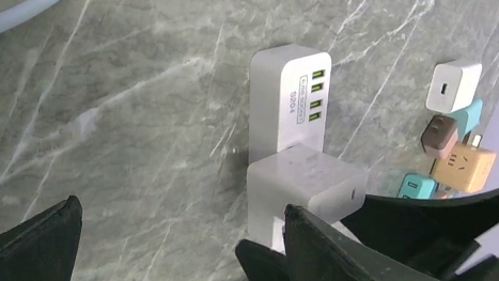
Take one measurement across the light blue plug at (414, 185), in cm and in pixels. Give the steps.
True size ≈ 4.1 cm
Opposite edges: (402, 184), (434, 189)
Apparent size = √((434 − 402)² + (189 − 184)²) = 32 px
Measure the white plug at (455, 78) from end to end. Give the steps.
True size ≈ 6.0 cm
Opposite edges: (447, 112), (460, 60)
Apparent size = √((460 − 447)² + (112 − 60)²) = 54 px
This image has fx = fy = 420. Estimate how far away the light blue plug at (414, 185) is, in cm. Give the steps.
Distance from the camera = focal length × true size / apparent size = 420 × 4.1 / 32 = 53.8 cm
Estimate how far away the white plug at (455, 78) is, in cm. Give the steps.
Distance from the camera = focal length × true size / apparent size = 420 × 6.0 / 54 = 46.7 cm
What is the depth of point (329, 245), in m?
0.10
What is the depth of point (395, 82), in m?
0.43
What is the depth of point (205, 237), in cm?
32.3
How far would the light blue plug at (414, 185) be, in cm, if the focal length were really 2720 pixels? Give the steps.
Distance from the camera = focal length × true size / apparent size = 2720 × 4.1 / 32 = 348.5 cm
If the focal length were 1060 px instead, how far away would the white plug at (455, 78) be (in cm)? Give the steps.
Distance from the camera = focal length × true size / apparent size = 1060 × 6.0 / 54 = 117.8 cm
